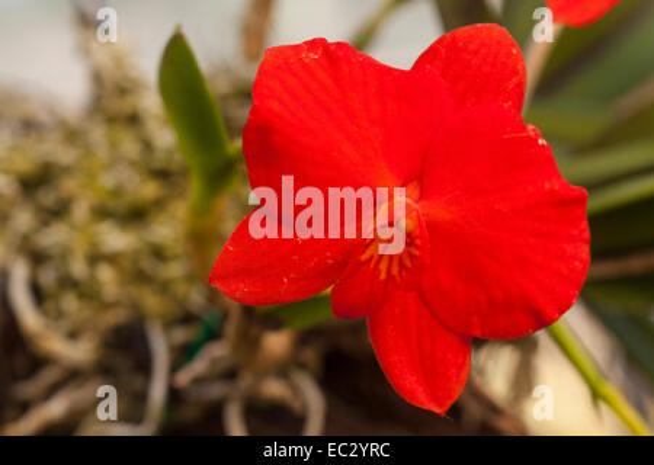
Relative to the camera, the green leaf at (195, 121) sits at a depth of 6 in.
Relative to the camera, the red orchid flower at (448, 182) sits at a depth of 5 in.
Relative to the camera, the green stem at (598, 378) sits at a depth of 6 in.
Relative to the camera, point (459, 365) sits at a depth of 5 in.
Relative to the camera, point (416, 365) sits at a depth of 5 in.
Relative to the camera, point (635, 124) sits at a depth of 10 in.
